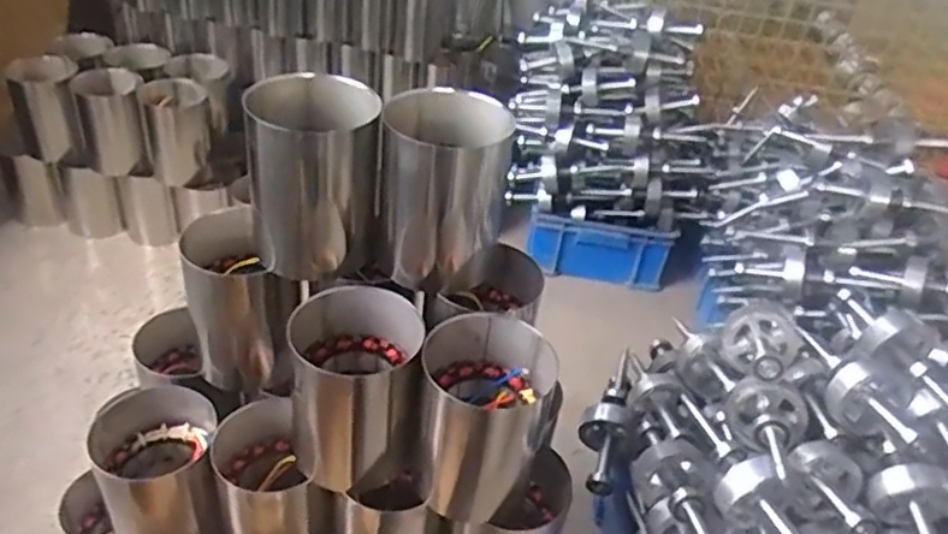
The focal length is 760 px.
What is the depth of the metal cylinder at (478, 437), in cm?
73.7
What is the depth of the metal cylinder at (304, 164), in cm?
75.6
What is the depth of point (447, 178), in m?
0.701
